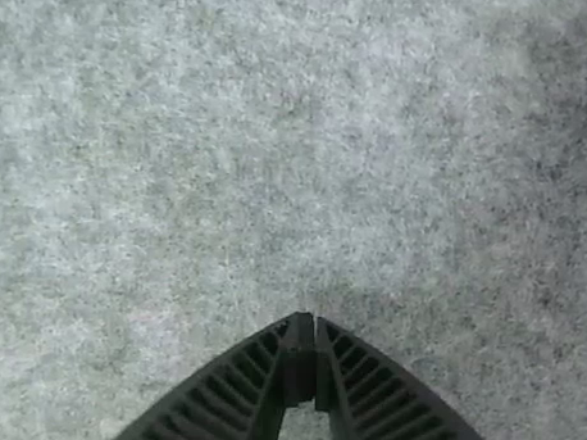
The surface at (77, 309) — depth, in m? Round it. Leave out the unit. 0.14
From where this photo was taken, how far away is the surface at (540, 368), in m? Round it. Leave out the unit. 0.13
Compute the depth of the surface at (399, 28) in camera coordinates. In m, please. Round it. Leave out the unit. 0.14
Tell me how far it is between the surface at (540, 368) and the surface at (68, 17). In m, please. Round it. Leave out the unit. 0.14
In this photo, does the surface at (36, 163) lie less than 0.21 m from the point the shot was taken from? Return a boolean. true
